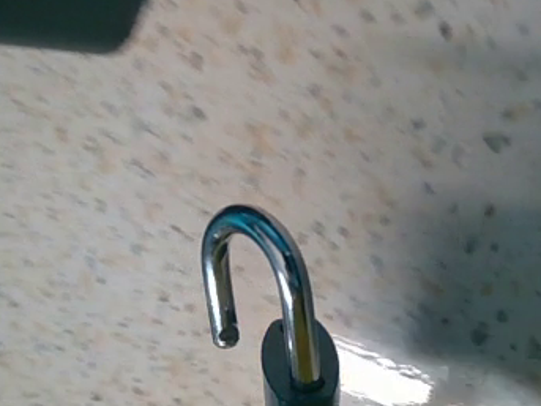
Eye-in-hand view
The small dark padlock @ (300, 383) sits 8.4 cm from the camera.
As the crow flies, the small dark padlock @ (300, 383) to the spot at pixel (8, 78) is 15.0 cm.
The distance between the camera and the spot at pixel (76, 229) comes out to 18.0 cm.
